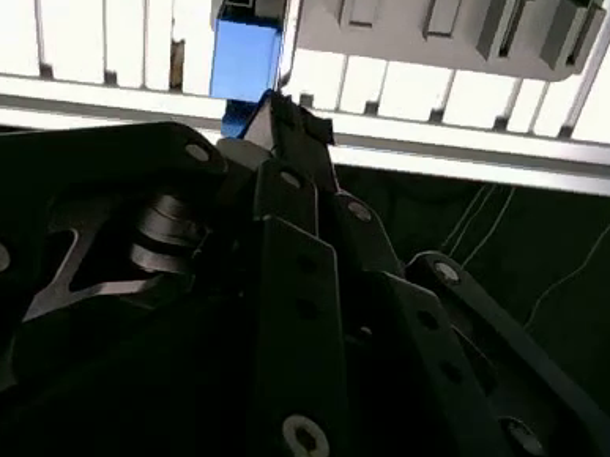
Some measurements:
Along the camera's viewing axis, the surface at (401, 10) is 13.1 inches out.
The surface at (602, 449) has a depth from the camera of 3.8 inches.
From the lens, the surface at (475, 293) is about 4.9 inches away.
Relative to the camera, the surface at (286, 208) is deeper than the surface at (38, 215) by 1.4 inches.
